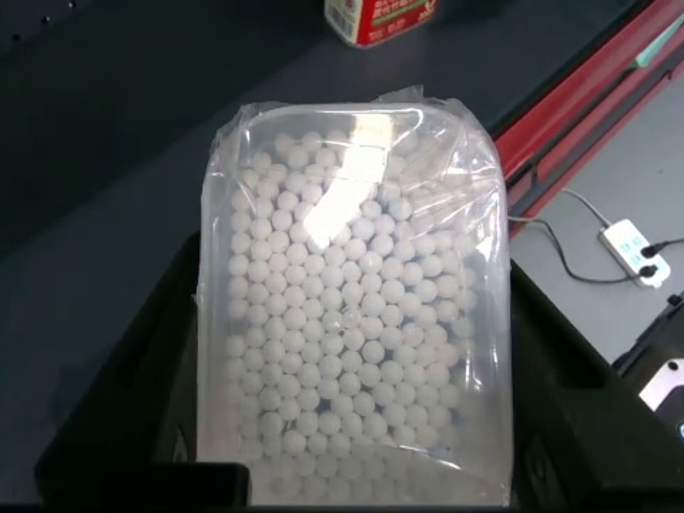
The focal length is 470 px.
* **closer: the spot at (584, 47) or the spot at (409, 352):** The spot at (409, 352)
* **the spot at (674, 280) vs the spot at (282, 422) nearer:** The spot at (282, 422)
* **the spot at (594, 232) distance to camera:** 1342 mm
